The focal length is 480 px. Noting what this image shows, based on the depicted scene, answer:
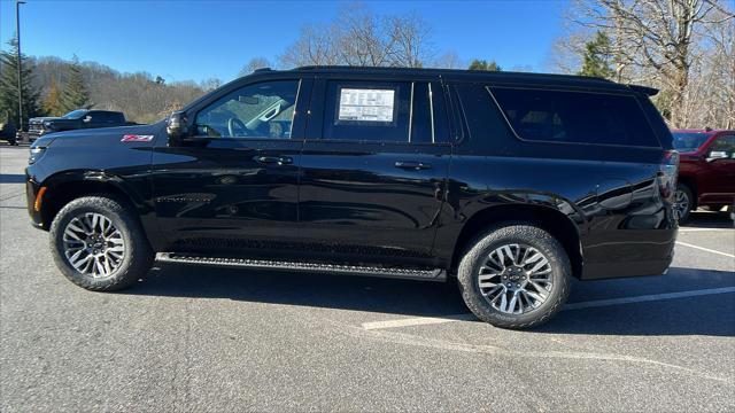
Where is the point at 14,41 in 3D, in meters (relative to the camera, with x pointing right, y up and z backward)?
(-32.25, 15.05, -44.19)

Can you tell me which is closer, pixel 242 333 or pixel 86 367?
pixel 86 367

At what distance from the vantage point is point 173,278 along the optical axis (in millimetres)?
4867

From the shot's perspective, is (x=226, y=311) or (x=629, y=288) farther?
(x=629, y=288)

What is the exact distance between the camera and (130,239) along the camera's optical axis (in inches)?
167

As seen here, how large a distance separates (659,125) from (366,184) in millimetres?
2387

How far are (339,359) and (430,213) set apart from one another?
1332mm

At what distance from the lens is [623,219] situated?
377 centimetres

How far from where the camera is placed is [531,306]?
12.9 feet

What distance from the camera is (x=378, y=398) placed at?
285 cm

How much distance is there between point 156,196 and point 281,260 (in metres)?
1.21

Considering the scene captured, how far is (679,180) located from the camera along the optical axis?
8.83 m

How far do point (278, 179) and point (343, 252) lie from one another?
82 centimetres

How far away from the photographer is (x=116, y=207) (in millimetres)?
4230

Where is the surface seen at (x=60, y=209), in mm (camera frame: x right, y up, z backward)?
(-2869, -27, -4520)

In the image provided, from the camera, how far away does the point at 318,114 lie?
4.03 m

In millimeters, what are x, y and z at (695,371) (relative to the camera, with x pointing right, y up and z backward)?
(2272, -1142, -3354)

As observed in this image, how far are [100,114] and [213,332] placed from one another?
2355 centimetres

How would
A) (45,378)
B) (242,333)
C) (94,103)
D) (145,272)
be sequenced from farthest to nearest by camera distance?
(94,103) → (145,272) → (242,333) → (45,378)

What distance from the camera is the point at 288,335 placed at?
11.9 feet

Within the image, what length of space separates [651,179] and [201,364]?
11.7 ft

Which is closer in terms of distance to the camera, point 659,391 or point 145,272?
point 659,391

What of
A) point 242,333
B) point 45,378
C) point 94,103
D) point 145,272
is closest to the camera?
point 45,378
